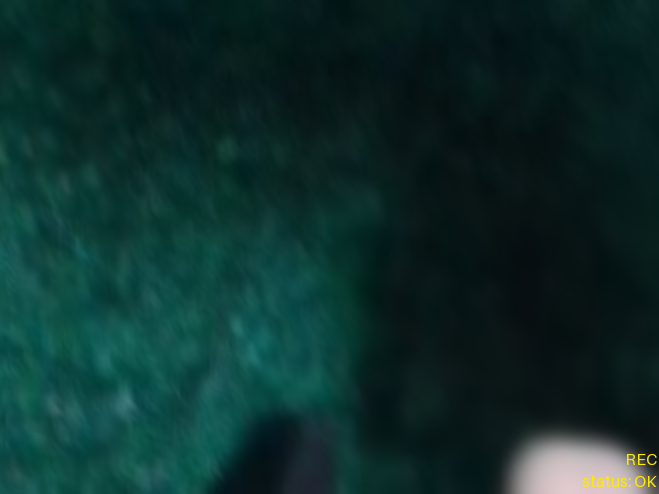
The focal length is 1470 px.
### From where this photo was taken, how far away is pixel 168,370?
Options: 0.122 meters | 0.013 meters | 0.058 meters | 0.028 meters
0.122 meters

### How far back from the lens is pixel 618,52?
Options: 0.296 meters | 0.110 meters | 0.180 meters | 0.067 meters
0.110 meters

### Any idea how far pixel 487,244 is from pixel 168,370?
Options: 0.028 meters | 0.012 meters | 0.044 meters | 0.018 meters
0.028 meters

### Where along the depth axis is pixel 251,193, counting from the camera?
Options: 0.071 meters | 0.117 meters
0.117 meters

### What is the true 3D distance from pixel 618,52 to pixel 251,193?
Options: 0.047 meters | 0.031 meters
0.031 meters

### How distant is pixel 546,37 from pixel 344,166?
0.019 meters

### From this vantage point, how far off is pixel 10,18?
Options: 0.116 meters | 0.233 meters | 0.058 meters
0.116 meters

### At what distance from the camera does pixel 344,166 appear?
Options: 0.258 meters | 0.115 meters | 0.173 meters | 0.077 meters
0.115 meters

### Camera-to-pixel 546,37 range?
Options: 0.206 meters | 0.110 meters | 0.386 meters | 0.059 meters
0.110 meters

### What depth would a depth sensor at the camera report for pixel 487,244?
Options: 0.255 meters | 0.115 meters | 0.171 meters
0.115 meters

